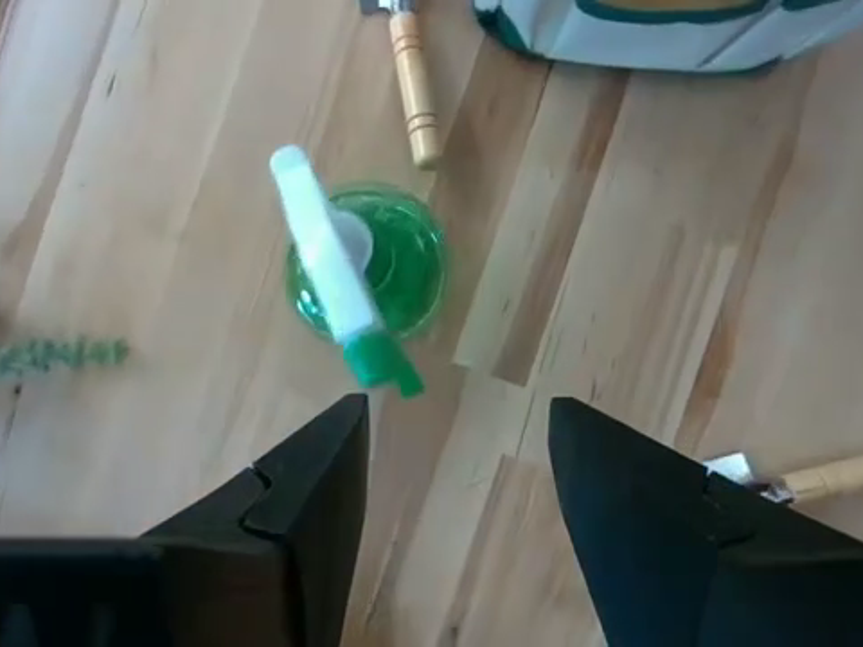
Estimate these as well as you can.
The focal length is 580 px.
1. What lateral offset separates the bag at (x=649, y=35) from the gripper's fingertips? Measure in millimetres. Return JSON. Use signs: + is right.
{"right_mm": 100}
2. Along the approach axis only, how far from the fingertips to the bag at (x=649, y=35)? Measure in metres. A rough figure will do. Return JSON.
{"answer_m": 0.20}
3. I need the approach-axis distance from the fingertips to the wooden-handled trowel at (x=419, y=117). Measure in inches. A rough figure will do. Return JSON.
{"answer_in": 11}
